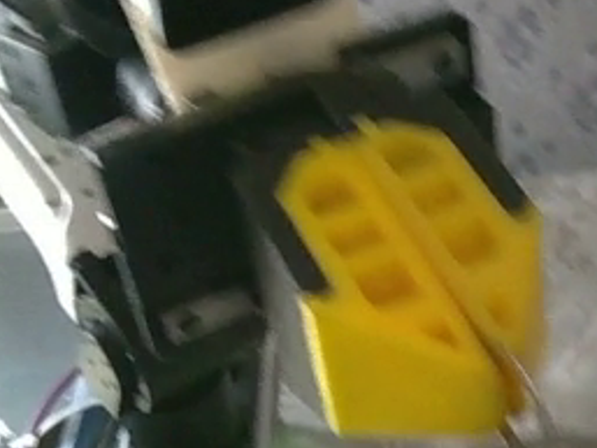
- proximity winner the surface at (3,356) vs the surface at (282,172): the surface at (282,172)
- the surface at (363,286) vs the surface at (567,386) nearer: the surface at (363,286)
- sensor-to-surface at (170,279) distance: 21.7 cm
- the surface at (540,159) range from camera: 76.8 cm
